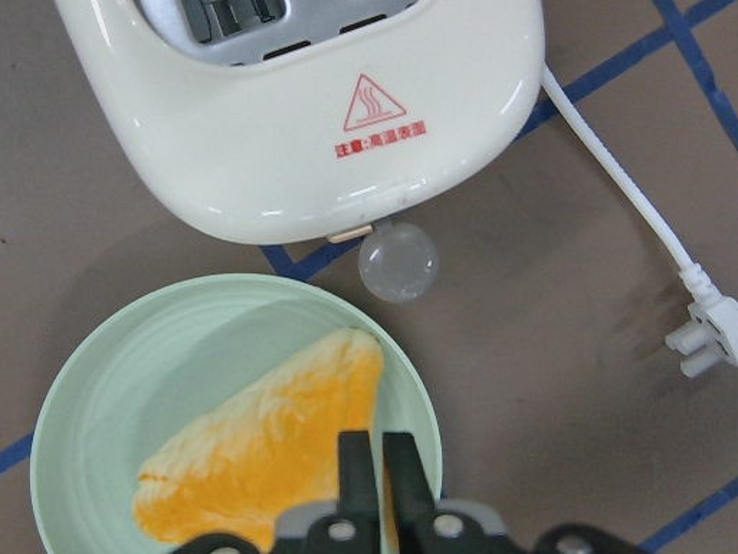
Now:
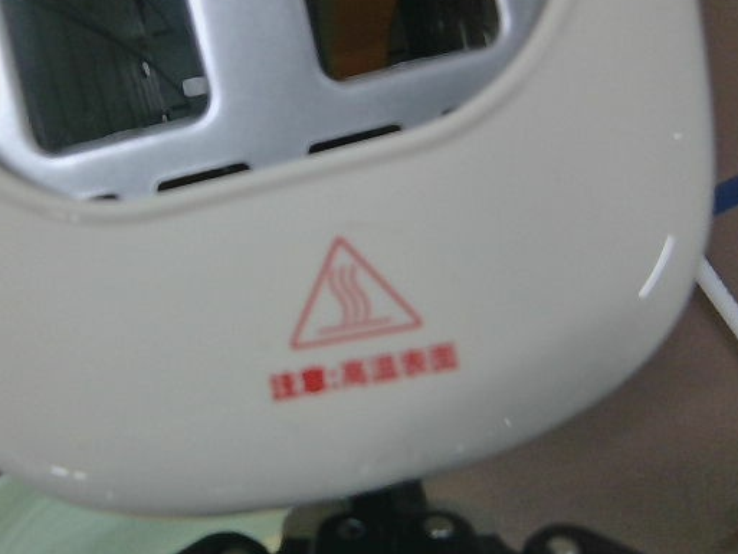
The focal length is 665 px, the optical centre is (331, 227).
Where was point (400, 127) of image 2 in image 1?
[385, 15]
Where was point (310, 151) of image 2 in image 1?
[341, 32]
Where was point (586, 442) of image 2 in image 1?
[510, 263]
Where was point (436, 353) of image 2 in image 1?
[415, 126]
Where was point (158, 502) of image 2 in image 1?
[281, 223]
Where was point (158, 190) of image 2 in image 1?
[264, 59]
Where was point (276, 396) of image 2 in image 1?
[339, 155]
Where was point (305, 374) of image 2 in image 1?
[352, 143]
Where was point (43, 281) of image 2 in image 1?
[213, 109]
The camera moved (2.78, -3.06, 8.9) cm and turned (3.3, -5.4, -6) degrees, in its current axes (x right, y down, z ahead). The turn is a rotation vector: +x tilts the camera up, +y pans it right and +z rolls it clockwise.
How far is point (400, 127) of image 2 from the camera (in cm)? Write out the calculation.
In image 1: (385, 15)
Lens distortion: small
Corrected for the turn = (385, 15) rotated by (-3.3, 5.4, 6) degrees = (467, 64)
Shift in x = 467 - 400 = 67 px
Pixels from centre = 467 - 331 = 136 px
Depth = (focal length · move right - pixels from centre · move ahead) / shift = (665 · 2.78 - 136 · 8.9) / 67 = (1848.7 - 1210.4) / 67 = 638.3 / 67 = 9.5 cm
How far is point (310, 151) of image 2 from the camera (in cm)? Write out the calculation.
In image 1: (341, 32)
Lens distortion: small
Corrected for the turn = (341, 32) rotated by (-3.3, 5.4, 6) degrees = (421, 77)
Shift in x = 421 - 310 = 111 px
Pixels from centre = 421 - 331 = 90 px
Depth = (focal length · move right - pixels from centre · move ahead) / shift = (665 · 2.78 - 90 · 8.9) / 111 = (1848.7 - 801) / 111 = 1047.7 / 111 = 9.4 cm
